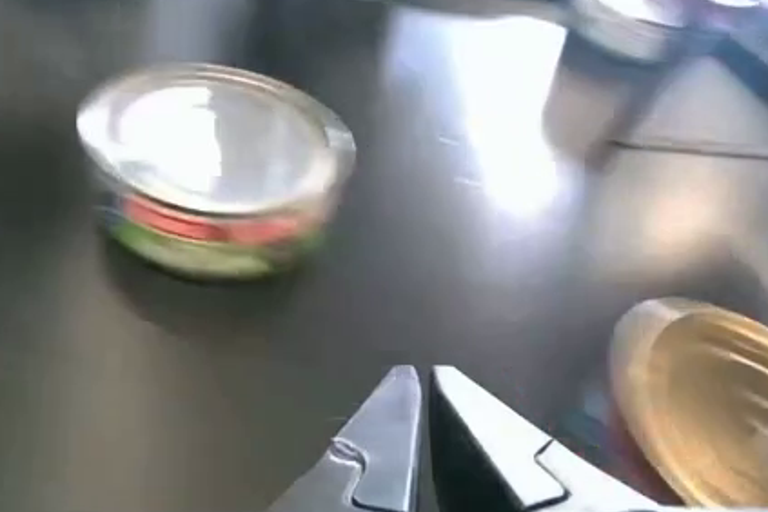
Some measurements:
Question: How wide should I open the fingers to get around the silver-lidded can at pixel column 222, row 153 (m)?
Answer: Around 0.084 meters, I'd say.

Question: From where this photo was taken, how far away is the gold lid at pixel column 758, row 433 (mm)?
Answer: 158 millimeters, roughly.

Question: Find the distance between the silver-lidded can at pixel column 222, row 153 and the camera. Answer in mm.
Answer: It's 200 millimeters away.

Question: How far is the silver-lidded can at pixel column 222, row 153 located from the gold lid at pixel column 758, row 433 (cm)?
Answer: roughly 18.2 centimeters

